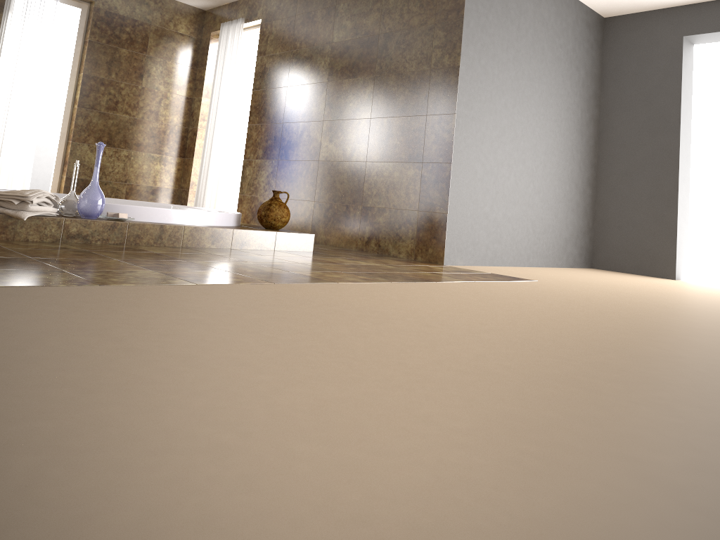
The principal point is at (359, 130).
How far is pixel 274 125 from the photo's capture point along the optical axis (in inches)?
232

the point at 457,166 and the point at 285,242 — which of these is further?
the point at 457,166

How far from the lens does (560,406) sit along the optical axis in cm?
108

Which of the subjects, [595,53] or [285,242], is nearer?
[285,242]

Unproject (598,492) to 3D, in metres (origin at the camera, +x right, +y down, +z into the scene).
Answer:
(0.29, 0.44, 0.73)

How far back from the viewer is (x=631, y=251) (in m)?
5.59

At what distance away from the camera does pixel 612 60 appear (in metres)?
6.03

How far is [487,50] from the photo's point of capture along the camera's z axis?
4.66 metres

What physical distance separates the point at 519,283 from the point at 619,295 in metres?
0.53

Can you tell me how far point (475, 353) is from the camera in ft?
4.75

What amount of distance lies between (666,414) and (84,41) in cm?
649

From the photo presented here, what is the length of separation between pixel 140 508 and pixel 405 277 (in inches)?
101

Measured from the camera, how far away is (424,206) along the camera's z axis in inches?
174

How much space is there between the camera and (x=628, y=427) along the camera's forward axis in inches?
39.1

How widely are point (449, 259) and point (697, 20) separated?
11.0 feet

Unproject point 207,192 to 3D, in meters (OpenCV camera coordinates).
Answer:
(-1.63, 0.66, 6.47)

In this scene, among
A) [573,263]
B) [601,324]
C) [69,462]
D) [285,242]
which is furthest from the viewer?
[573,263]

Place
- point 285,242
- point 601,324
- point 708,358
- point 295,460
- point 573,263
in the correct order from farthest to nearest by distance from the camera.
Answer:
point 573,263
point 285,242
point 601,324
point 708,358
point 295,460

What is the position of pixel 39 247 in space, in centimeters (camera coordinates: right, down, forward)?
(-145, 53, 275)

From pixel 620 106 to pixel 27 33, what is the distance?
19.0 ft

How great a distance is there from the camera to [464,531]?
61 cm

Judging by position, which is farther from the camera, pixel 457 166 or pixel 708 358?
pixel 457 166

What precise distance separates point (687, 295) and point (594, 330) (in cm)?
223
